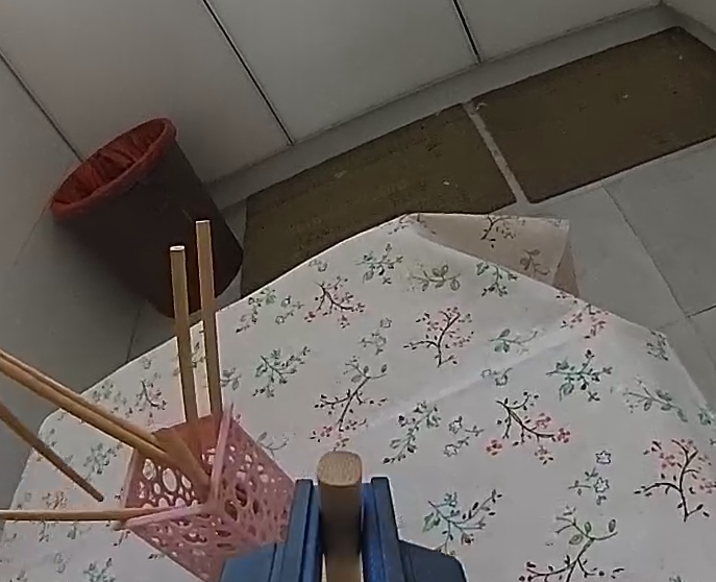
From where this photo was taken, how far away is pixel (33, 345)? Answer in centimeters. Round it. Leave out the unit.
92
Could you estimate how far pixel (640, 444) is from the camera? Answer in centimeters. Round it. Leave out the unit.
35
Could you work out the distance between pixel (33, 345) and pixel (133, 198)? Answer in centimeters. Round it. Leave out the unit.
28
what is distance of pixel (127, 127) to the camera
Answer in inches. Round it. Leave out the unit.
47
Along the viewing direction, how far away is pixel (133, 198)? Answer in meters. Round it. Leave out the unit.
0.99
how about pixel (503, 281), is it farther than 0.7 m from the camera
no
